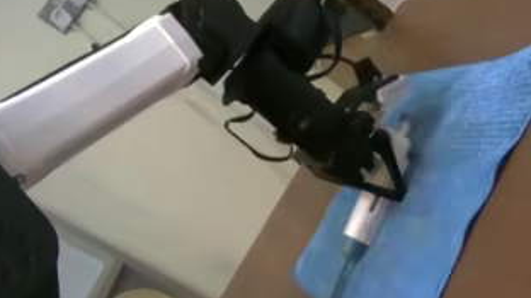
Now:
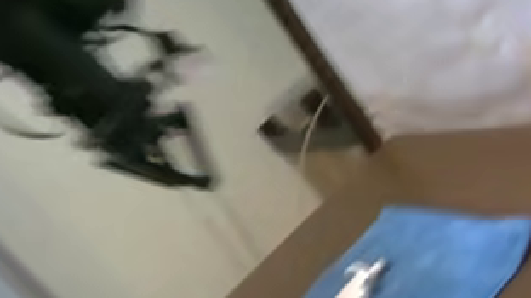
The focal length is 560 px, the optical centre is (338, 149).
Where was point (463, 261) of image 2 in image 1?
[490, 104]
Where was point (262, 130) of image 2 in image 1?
hidden
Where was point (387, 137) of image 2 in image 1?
[395, 7]
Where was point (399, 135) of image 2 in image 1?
[406, 1]
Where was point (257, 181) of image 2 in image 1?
hidden
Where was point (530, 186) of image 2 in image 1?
out of view
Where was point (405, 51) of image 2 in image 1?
out of view
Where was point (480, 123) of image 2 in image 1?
out of view
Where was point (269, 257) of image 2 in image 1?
hidden
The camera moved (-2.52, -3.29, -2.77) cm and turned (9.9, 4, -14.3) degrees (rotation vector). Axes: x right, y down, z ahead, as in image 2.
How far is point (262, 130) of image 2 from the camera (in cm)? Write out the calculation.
Match in image 1: hidden, so can't triangulate
Depth ≈ 193.9 cm
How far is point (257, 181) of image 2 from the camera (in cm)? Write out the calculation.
Match in image 1: hidden, so can't triangulate
Depth ≈ 193.3 cm
